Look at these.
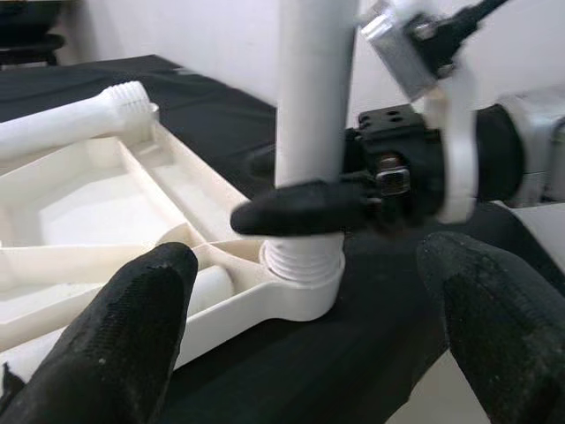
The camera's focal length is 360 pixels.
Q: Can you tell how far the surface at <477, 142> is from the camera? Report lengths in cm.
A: 16.0
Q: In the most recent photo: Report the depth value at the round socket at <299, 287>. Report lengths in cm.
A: 22.8
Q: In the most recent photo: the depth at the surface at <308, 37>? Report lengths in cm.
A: 15.2
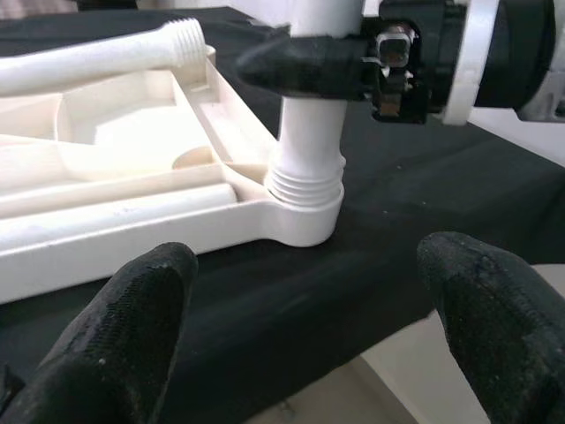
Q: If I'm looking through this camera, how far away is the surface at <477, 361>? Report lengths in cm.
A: 7.3
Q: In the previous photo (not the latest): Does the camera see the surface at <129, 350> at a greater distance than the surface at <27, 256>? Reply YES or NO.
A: NO
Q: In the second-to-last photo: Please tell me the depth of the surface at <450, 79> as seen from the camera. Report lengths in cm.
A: 14.3
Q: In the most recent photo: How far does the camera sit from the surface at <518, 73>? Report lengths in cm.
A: 14.5
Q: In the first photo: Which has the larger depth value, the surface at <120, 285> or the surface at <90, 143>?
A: surface at <90, 143>
